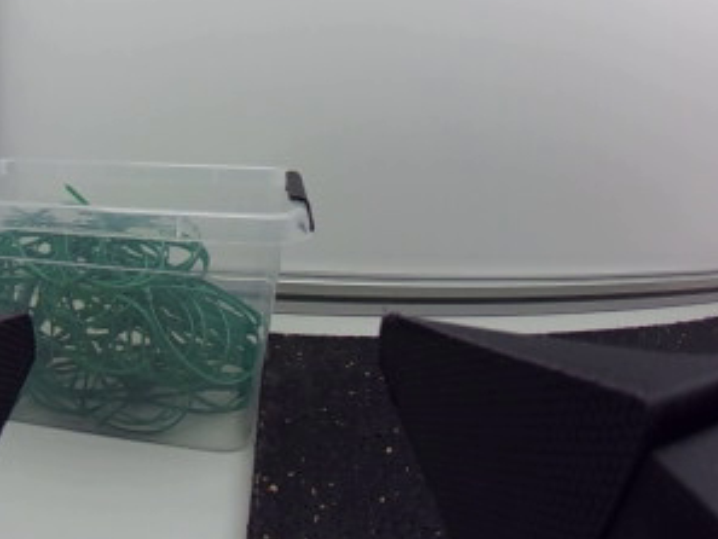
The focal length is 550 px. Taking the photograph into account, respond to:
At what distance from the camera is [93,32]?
527mm

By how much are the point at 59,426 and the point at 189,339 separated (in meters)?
0.13

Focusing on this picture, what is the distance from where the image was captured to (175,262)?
11.79 inches

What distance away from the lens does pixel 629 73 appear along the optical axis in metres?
0.65

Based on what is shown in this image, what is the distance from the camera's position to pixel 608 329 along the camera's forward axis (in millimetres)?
589

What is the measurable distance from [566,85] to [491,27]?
0.408ft

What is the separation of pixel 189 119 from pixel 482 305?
1.341 feet

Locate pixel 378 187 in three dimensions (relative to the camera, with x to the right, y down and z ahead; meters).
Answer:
(0.024, -0.094, 0.638)

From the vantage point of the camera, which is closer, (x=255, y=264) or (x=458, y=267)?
(x=255, y=264)

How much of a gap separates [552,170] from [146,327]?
21.19 inches

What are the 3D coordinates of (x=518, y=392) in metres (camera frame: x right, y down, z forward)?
(0.023, 0.017, 0.073)

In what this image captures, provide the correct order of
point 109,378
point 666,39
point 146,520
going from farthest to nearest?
point 666,39, point 109,378, point 146,520

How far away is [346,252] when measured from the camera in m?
0.66

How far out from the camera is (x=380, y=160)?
0.63m

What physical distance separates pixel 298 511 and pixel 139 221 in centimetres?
19.4

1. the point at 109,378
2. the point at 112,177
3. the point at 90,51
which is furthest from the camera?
the point at 90,51

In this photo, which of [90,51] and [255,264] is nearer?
[255,264]

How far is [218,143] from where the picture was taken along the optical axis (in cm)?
59.3

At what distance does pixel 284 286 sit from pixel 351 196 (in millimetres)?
130

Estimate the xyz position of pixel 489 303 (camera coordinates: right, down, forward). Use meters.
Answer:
(0.160, 0.044, 0.657)

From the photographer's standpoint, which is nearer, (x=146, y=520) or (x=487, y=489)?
(x=487, y=489)

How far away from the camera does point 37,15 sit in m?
0.51

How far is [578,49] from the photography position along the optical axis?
0.62 metres
